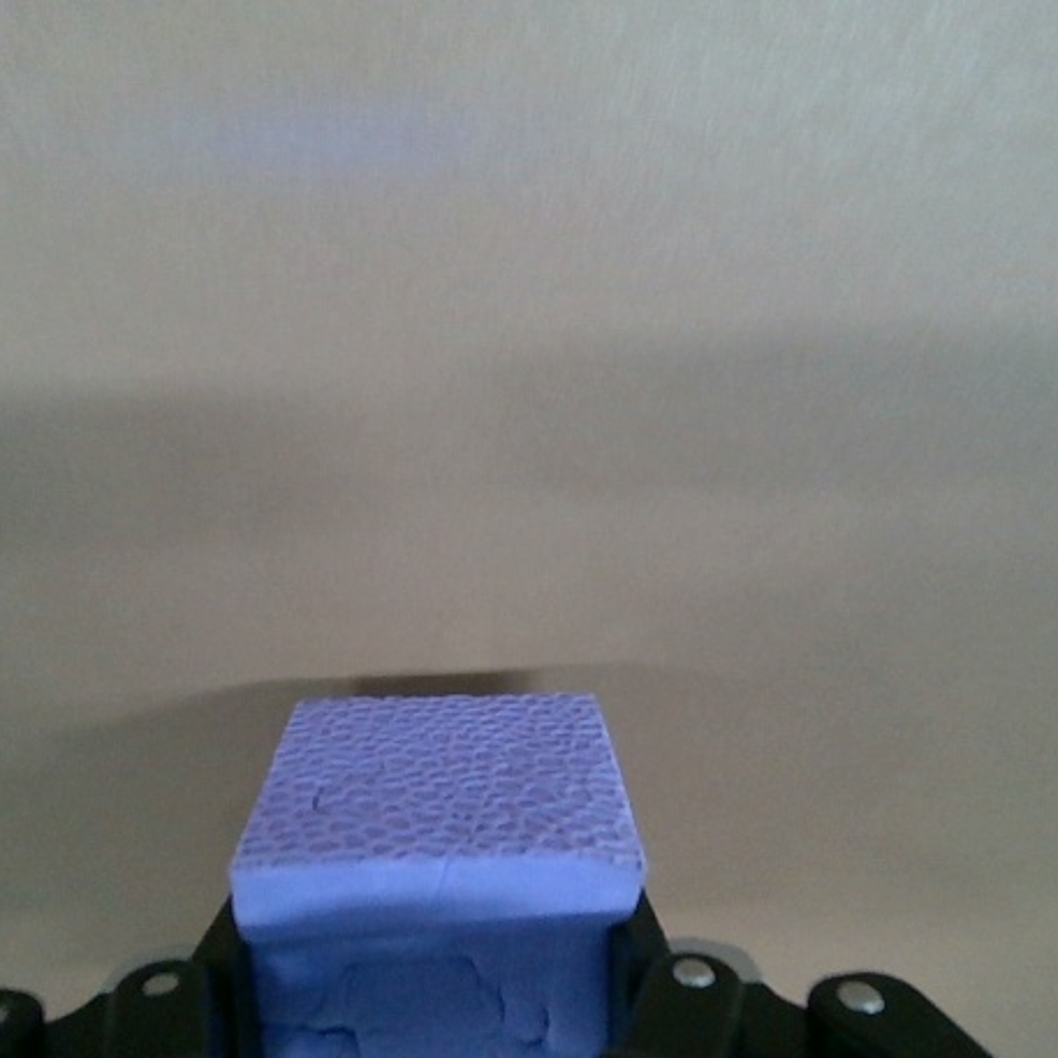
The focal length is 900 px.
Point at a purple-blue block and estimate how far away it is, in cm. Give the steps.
Location: (438, 862)
Edge pixels: (232, 902), (635, 902)
Apparent size = 635 - 232 = 403 px
Physical size ≈ 5.5 cm
Depth = focal length × physical size / apparent size = 900 × 5.5 / 403 = 12.3 cm
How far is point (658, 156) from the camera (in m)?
0.169
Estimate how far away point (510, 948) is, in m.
0.123
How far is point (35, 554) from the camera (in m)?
0.183
